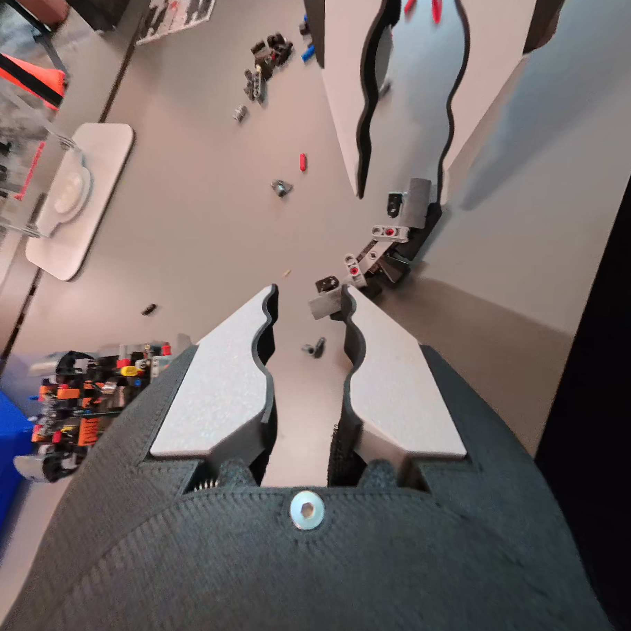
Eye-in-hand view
1. What's the z-distance of the red pin at (303, 161) from the camera? No need to be exact.
0.24 m
2. Estimate how far from the lens the large colourful lego model at (86, 398) is. No need to be exact.
0.24 m
3. What's the depth of the spot at (41, 24) in this frame? No need to be exact.
2.83 m
4. Give me the range from the camera to the long grey-and-black lego sub-assembly at (383, 247). No need to be exact.
0.18 m
5. the spot at (97, 263) or the spot at (498, 302) nearer to camera
The spot at (498, 302)
6. How far do you reckon the red pin at (303, 161) is from the spot at (97, 263)? No need to be exact.
0.29 m
7. Which is farther from the spot the photo was taken from, the spot at (472, 297) or the spot at (208, 470)?
The spot at (472, 297)
8. what is distance of the spot at (427, 260) to the camera
No need to be exact.
0.19 m
